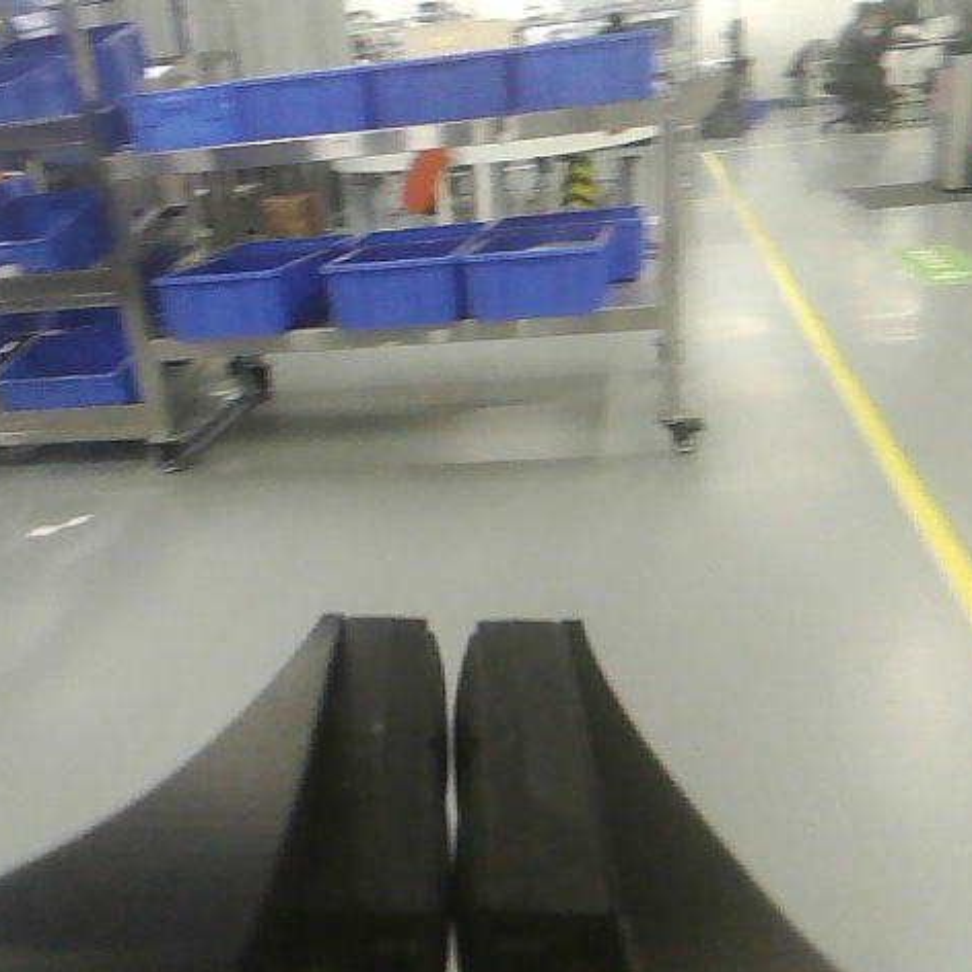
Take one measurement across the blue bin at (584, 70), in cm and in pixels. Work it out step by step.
Physical size ≈ 33.6 cm
Opposite edges: (513, 79), (654, 63)
Size in pixels = √((654 - 513)² + (79 - 63)²) = 142 px
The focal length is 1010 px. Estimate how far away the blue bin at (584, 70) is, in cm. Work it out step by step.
Depth = focal length · physical size / size in pixels = 1010 · 33.6 / 142 = 239.0 cm
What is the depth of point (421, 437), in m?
2.94
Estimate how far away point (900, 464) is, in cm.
236.7
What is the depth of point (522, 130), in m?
2.39
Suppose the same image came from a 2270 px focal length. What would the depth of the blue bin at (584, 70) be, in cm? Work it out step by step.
Depth = focal length · physical size / size in pixels = 2270 · 33.6 / 142 = 537.1 cm
